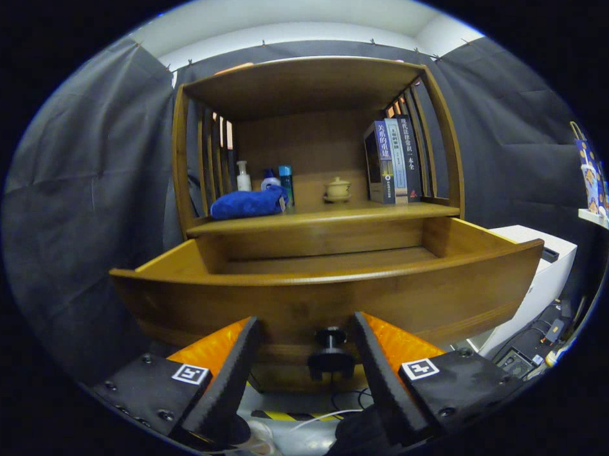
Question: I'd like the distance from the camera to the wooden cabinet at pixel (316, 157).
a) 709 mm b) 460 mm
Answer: a

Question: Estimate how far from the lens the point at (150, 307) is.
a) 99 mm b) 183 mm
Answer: b

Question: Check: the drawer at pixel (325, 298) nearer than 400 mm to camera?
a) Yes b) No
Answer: a

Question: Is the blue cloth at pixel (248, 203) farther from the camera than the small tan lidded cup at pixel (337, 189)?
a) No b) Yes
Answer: a

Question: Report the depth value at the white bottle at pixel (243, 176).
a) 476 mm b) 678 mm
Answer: b

